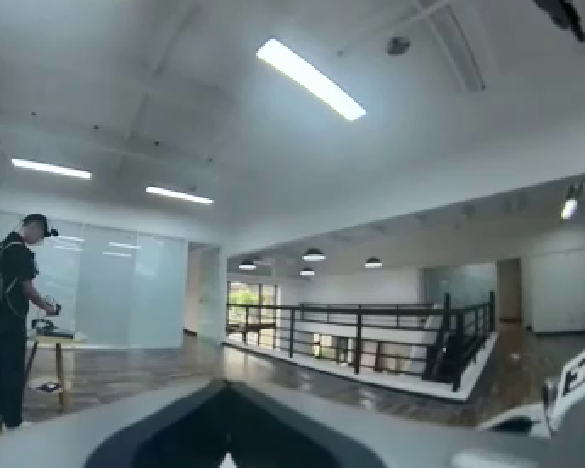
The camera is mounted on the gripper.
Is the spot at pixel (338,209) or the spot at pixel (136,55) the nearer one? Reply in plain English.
The spot at pixel (136,55), it seems.
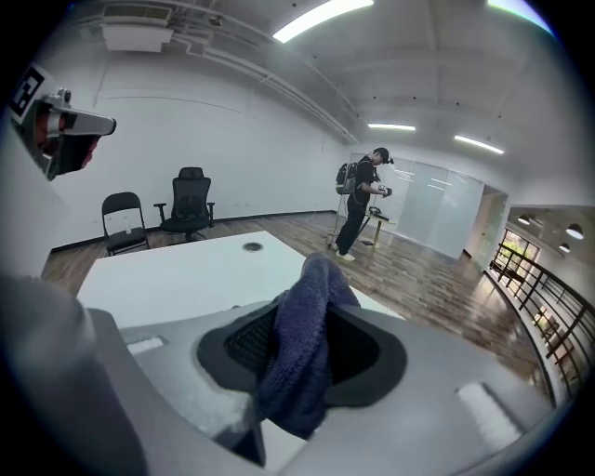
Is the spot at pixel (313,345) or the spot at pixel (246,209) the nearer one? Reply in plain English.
The spot at pixel (313,345), it seems.
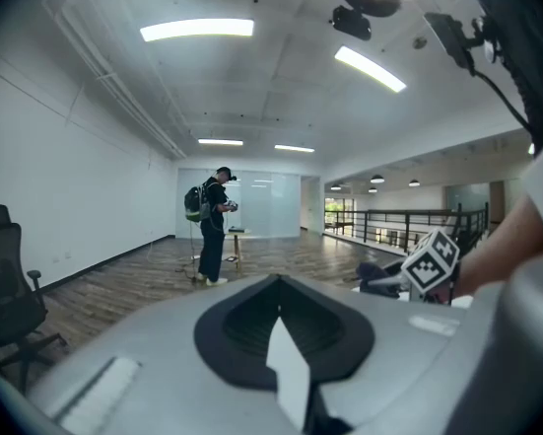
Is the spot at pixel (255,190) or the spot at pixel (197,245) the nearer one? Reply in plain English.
The spot at pixel (197,245), it seems.
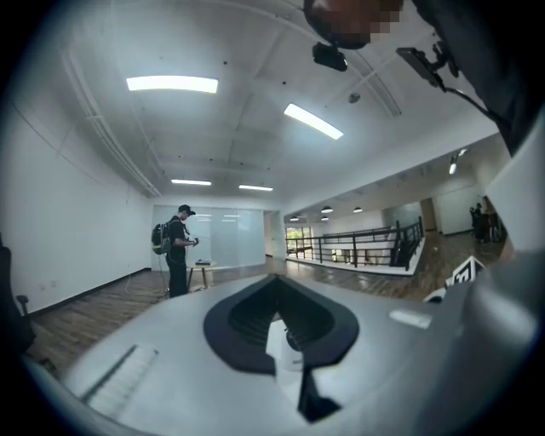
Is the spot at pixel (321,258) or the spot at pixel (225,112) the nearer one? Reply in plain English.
The spot at pixel (225,112), it seems.
